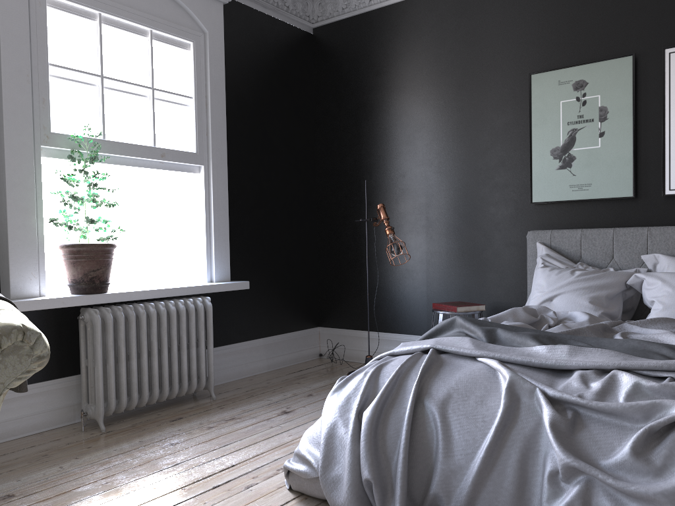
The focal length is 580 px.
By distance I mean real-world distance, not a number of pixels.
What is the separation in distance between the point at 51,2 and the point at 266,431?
3.19 meters

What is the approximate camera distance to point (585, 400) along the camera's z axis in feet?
6.98

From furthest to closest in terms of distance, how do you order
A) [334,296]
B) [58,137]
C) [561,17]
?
1. [334,296]
2. [561,17]
3. [58,137]

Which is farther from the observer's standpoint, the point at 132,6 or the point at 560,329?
the point at 132,6

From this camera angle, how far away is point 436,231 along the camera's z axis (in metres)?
5.45

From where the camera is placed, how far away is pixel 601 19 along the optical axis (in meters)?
4.52

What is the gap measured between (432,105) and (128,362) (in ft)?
11.3

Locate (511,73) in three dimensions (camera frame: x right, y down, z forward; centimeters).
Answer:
(148, -162, 496)

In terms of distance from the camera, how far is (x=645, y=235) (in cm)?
426

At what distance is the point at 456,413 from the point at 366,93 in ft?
13.7

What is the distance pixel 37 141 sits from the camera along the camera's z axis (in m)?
3.81

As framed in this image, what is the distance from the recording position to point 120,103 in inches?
170

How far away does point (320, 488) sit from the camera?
8.62 feet

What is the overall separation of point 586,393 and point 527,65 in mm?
3483

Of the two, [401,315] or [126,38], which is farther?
[401,315]

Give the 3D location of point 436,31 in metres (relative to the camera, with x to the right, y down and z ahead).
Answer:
(0.91, -2.14, 5.36)

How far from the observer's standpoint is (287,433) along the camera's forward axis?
3.77 meters

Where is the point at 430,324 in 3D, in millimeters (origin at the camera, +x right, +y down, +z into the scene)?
(881, 565, 5519)

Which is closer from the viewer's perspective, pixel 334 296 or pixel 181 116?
pixel 181 116

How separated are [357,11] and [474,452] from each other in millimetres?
4852

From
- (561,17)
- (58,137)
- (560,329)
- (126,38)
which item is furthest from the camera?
(561,17)

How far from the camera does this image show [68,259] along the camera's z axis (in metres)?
3.89

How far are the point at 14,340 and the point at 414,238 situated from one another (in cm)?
395
